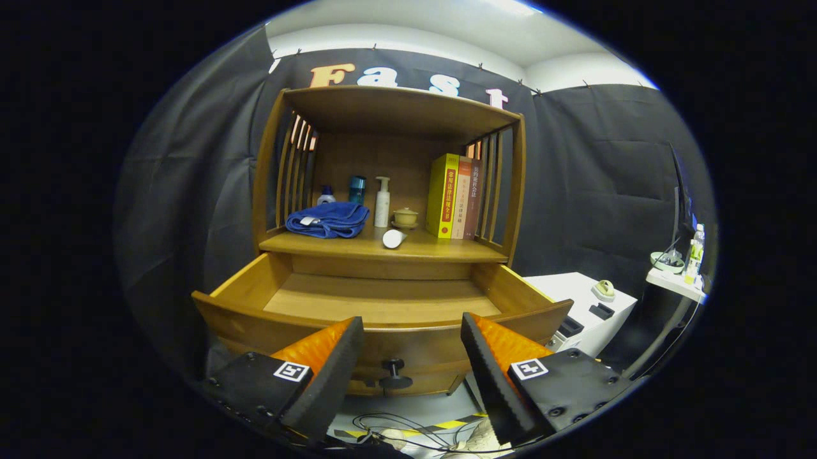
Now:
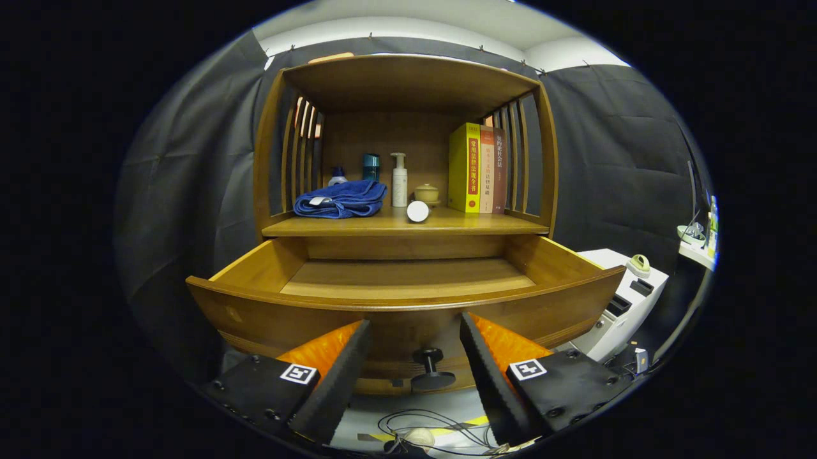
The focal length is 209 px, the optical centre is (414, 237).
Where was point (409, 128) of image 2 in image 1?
[396, 153]
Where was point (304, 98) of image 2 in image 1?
[301, 117]
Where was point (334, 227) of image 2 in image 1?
[320, 247]
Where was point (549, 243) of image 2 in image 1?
[507, 272]
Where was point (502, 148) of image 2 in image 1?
[478, 178]
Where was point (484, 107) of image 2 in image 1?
[468, 136]
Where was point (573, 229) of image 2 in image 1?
[547, 251]
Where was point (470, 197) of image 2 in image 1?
[443, 224]
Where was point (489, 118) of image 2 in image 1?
[471, 147]
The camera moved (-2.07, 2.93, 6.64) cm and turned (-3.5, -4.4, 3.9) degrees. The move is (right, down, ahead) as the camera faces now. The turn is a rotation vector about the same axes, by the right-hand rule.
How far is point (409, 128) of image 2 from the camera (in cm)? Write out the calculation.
Same point in image 1: (396, 153)
Lens distortion: too large to triangulate
Depth by eye ≈ 58.9 cm
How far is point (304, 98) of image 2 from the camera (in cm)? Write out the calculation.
Same point in image 1: (301, 117)
Lens distortion: too large to triangulate
Depth by eye ≈ 36.6 cm
